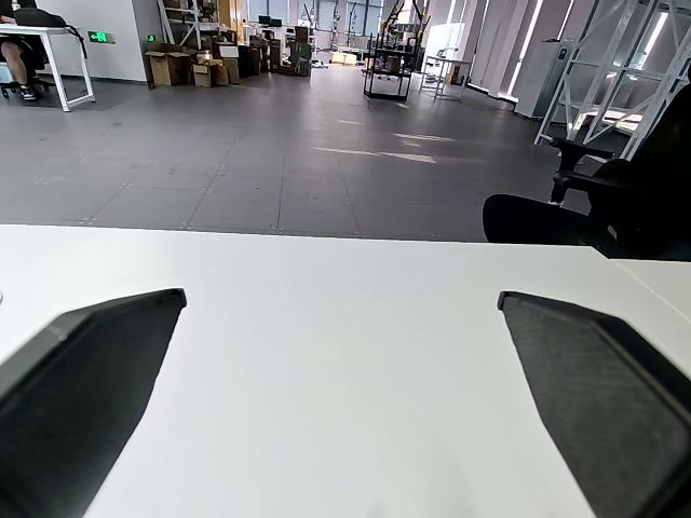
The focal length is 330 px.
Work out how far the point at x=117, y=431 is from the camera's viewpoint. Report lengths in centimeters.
7.1

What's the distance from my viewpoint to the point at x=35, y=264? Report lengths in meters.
0.314

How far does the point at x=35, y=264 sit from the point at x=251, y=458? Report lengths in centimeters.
29.5

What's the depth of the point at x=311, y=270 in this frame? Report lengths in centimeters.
36.0

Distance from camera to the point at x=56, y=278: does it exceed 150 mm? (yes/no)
Yes.

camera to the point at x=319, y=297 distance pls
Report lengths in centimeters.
32.5

